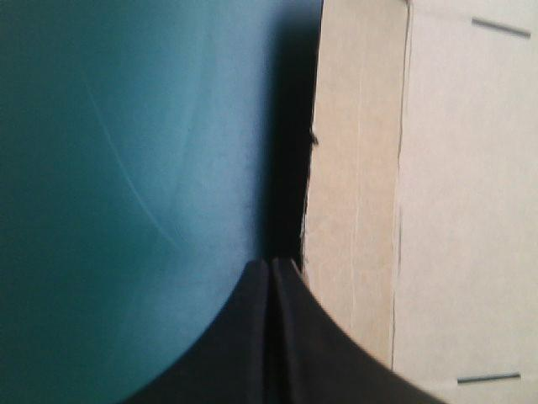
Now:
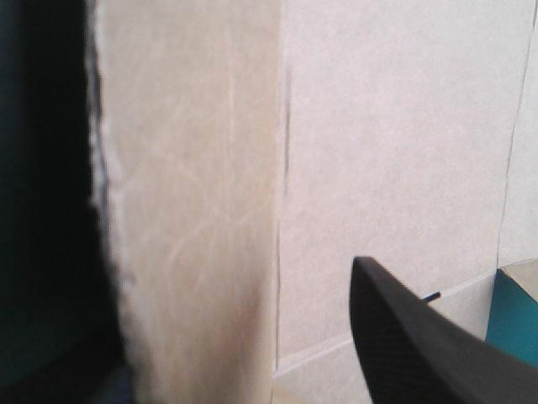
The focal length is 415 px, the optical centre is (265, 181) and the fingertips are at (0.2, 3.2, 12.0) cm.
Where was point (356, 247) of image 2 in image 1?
[448, 321]
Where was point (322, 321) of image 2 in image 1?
[423, 365]
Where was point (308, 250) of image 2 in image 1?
[413, 314]
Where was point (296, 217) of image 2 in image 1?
[405, 290]
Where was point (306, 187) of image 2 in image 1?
[411, 274]
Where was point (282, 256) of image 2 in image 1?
[396, 312]
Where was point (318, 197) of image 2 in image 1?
[419, 281]
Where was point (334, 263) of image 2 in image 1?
[431, 328]
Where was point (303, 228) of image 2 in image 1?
[409, 298]
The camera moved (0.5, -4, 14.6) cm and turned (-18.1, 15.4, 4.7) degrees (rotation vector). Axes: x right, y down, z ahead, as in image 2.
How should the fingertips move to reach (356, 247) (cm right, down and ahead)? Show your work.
Same point in image 1: (448, 321)
Lens distortion: small
Corrected for the turn = (448, 321) rotated by (18.1, -15.4, -4.7) degrees = (325, 170)
Shift in y = 170 - 247 = -77 px
Pixels from centre = 170 - 181 = -11 px
Depth = (focal length * move down - pixels from centre * move ahead) / shift = (415 * (-4) - (-11) * 14.6) / (-77) = (-1660 - (-160.6)) / (-77) = -1499.4 / (-77) = 19.5 cm
Right of the camera = (x - centre x) * depth / focal length = (356 - 265) * 19.5 / 415 = 4.3 cm
Down from the camera = (y - centre y) * depth / focal length = (247 - 181) * 19.5 / 415 = 3.1 cm
From the fingertips = (right, down, depth) - fingertips = (4.3, 3.1, 19.5) - (0.2, 3.2, 12.0) = (4.1, -0.1, 7.5) cm
Between the fingers? no
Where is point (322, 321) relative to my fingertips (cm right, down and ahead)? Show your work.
Same point in image 1: (423, 365)
Lens distortion: small
Corrected for the turn = (423, 365) rotated by (18.1, -15.4, -4.7) degrees = (304, 209)
Shift in y = 209 - 321 = -112 px
Pixels from centre = 209 - 181 = 28 px
Depth = (focal length * move down - pixels from centre * move ahead) / shift = (415 * (-4) - 28 * 14.6) / (-112) = (-1660 - 408.8) / (-112) = -2068.8 / (-112) = 18.5 cm
Right of the camera = (x - centre x) * depth / focal length = (322 - 265) * 18.5 / 415 = 2.5 cm
Down from the camera = (y - centre y) * depth / focal length = (321 - 181) * 18.5 / 415 = 6.2 cm
From the fingertips = (right, down, depth) - fingertips = (2.5, 6.2, 18.5) - (0.2, 3.2, 12.0) = (2.3, 3.0, 6.5) cm
Between the fingers? no
